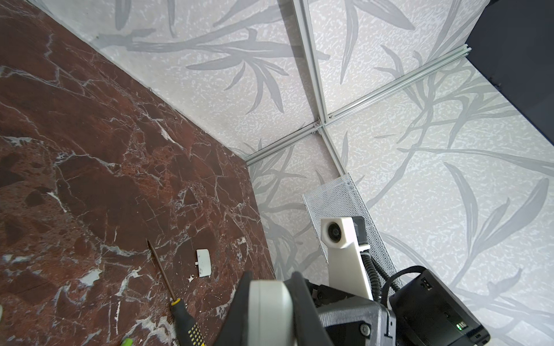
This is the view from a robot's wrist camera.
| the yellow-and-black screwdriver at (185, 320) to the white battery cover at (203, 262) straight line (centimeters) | 10.7 |
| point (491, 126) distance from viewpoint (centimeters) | 64.6 |
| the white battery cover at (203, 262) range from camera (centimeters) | 39.3 |
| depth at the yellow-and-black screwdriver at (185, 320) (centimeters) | 29.3 |
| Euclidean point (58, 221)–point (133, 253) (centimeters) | 9.3 |
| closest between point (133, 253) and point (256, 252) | point (133, 253) |
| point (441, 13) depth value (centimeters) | 57.4 |
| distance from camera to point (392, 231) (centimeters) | 66.2 |
